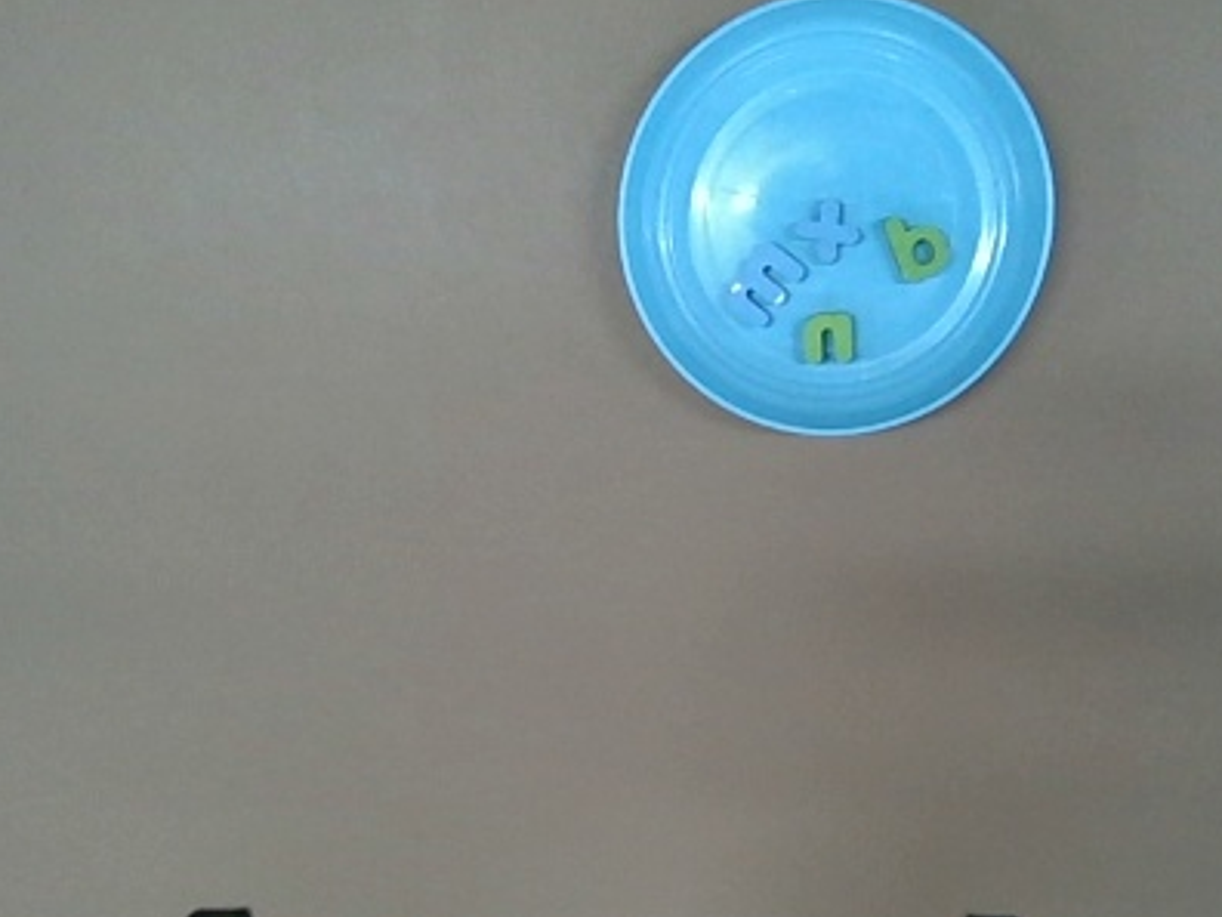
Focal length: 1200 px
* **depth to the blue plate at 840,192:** 56.6 cm
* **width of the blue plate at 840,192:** 19.8 cm
